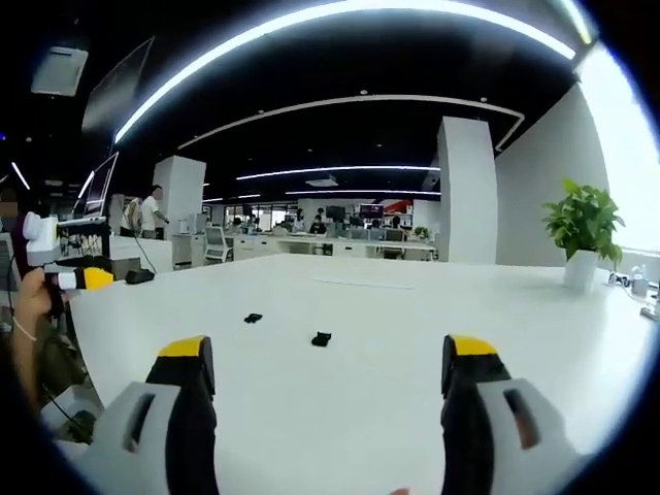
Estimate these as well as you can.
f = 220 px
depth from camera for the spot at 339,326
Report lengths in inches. ~13.0 inches.
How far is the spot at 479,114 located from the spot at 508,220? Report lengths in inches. ~61.6 inches.
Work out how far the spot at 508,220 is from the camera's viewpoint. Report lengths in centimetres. ~233.7 centimetres.
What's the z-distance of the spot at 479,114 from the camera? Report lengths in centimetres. ~210.2 centimetres.
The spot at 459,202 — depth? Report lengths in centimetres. ~249.2 centimetres.
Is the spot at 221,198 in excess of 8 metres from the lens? No.
